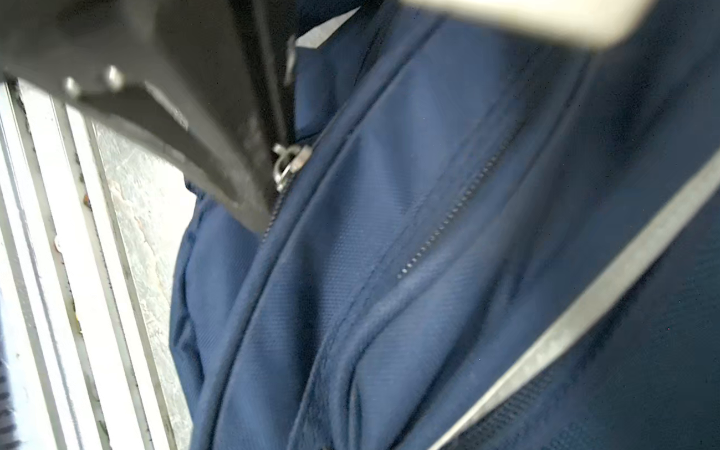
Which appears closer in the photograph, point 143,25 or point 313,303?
point 143,25

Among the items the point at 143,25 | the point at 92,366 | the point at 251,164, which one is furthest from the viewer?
the point at 92,366

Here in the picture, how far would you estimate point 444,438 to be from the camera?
0.084 metres

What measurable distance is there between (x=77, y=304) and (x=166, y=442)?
11.3cm

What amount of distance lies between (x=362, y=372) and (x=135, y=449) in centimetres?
25.8

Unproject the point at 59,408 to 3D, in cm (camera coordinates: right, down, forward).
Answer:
(-21.6, 12.4, 25.5)

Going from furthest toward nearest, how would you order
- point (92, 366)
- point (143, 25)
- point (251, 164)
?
point (92, 366)
point (251, 164)
point (143, 25)

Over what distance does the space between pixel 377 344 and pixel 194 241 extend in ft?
0.267

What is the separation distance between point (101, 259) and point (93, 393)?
3.63 inches

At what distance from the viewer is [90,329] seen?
0.262 metres

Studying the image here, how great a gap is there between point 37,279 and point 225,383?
251 millimetres

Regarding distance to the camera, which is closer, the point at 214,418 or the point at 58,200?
the point at 214,418

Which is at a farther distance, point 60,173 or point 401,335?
point 60,173

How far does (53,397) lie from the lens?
0.840 ft

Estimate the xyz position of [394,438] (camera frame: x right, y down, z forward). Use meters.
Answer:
(0.008, 0.047, 0.084)

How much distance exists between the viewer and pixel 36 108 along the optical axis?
27.8 centimetres

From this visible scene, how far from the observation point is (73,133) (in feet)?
0.905

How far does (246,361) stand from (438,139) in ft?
0.251

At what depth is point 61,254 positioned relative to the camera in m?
0.268

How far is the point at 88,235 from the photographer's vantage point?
0.270 metres

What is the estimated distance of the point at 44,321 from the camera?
26.0cm

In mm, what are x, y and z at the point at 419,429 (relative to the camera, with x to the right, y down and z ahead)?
(14, 45, 84)

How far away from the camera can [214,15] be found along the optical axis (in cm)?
7.9
